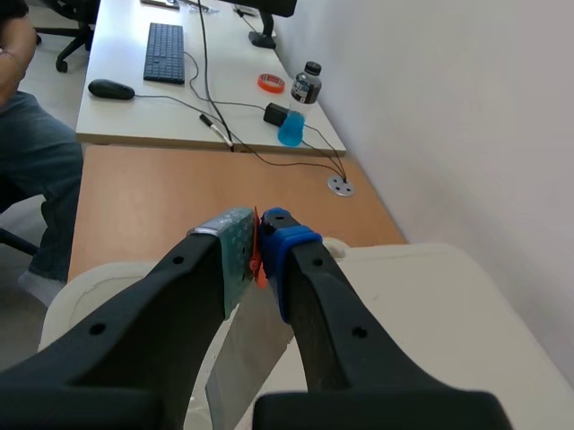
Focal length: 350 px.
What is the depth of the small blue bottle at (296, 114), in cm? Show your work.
Physical size ≈ 22.6 cm
Endpoints: (285, 145), (316, 62)
Apparent size = √((316 - 285)² + (145 - 62)²) = 89 px
Distance from the camera = focal length · physical size / apparent size = 350 · 22.6 / 89 = 88.9 cm
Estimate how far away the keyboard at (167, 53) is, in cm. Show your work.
Physical size ≈ 11.1 cm
Endpoints: (146, 51), (183, 55)
Apparent size = √((183 - 146)² + (55 - 51)²) = 37 px
Distance from the camera = focal length · physical size / apparent size = 350 · 11.1 / 37 = 105.0 cm
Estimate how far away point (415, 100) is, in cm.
80.2
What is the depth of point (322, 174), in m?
0.922
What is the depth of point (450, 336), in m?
0.406
